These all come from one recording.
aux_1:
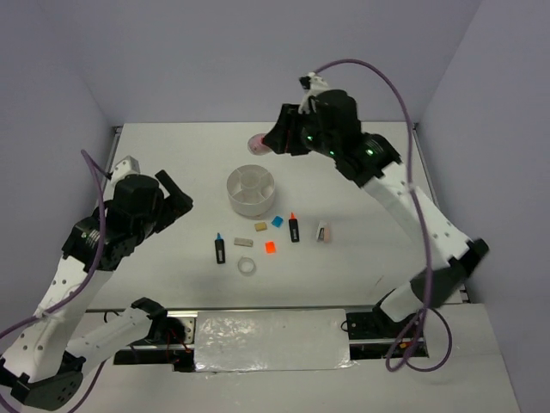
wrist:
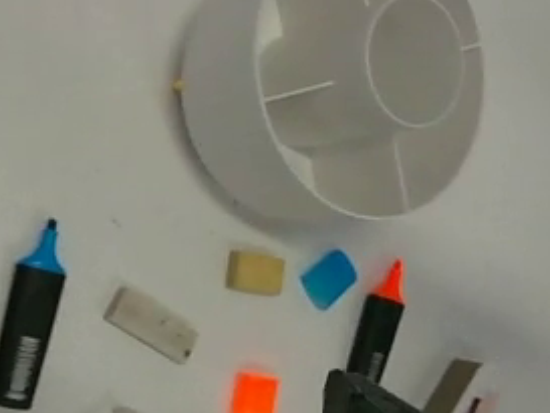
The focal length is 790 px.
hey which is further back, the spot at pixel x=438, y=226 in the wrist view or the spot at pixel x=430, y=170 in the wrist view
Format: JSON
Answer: {"estimate": "spot at pixel x=438, y=226 in the wrist view"}
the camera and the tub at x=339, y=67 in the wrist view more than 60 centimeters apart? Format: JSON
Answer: {"estimate": false}
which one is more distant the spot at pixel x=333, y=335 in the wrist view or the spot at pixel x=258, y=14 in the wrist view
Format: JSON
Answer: {"estimate": "spot at pixel x=333, y=335 in the wrist view"}
